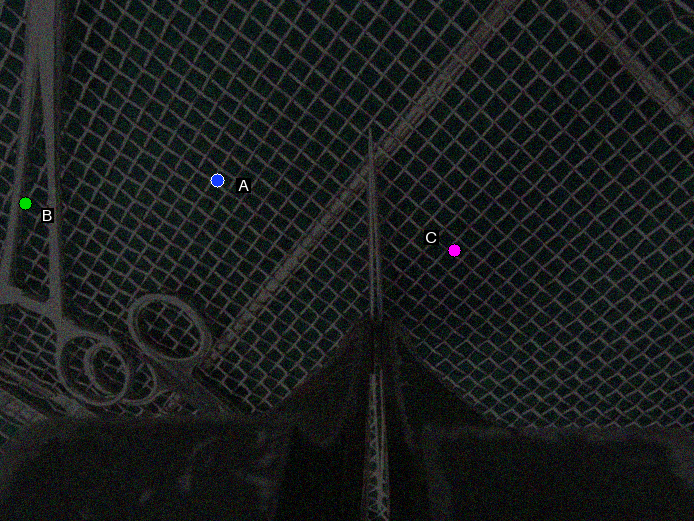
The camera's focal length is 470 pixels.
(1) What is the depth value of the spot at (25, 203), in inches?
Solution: Somewhere near 5.8 inches.
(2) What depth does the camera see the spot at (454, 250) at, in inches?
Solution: Roughly 5.4 inches.
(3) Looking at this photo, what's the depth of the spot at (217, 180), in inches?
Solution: It's about 5.5 inches away.
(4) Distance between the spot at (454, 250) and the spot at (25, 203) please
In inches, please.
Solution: It's about 5.1 inches.
